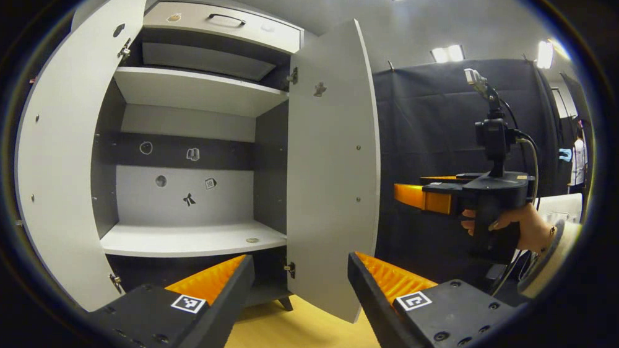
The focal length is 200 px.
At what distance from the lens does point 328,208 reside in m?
0.394

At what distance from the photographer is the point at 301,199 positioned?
46.5cm

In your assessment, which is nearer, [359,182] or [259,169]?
[359,182]

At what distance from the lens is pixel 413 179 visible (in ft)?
3.487

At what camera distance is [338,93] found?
36.6 cm

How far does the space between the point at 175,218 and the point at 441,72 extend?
1.632 m

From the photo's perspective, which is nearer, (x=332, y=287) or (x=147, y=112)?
(x=332, y=287)

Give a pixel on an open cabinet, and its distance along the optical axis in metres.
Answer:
[194, 142], 0.596 metres

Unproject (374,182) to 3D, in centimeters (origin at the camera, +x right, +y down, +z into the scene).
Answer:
(10.6, 1.7, 30.9)

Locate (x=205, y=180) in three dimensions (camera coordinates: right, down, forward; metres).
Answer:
(-0.366, 0.030, 0.628)

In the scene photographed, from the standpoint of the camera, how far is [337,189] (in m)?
0.374

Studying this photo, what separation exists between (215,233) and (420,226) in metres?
1.137

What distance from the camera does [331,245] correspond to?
0.386 meters

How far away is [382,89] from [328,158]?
1.066 m

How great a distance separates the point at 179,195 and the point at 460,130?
1407mm

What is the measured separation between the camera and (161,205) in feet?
1.724

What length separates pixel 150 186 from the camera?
1.639ft

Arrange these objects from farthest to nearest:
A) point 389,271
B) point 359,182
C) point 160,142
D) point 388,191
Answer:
point 388,191
point 160,142
point 359,182
point 389,271
